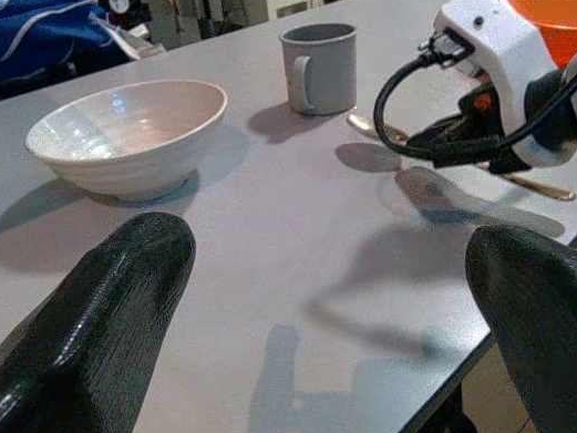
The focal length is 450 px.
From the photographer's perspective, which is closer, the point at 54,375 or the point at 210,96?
the point at 54,375

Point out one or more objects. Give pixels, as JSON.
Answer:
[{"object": "brass-coloured spoon", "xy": [507, 178]}]

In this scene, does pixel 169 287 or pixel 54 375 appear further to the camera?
pixel 169 287

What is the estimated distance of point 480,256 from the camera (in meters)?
0.097

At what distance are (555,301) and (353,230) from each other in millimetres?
240

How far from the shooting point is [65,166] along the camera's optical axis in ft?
0.999

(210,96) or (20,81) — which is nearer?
(210,96)

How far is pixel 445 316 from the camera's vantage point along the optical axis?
24.5cm

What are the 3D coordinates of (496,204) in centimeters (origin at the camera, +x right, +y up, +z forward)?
(14.8, 0.9, 31.7)

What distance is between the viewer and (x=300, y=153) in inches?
16.11

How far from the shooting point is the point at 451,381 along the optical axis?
21.8 cm

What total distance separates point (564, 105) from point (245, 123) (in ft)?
1.017

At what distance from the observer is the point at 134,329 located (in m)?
0.074

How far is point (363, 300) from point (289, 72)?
0.911ft

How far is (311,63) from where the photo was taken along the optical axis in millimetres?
430

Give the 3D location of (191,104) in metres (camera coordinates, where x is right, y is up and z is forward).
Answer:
(-0.088, 0.102, 0.405)

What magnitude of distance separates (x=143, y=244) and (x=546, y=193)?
318 mm

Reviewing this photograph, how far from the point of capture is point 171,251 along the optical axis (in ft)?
0.286
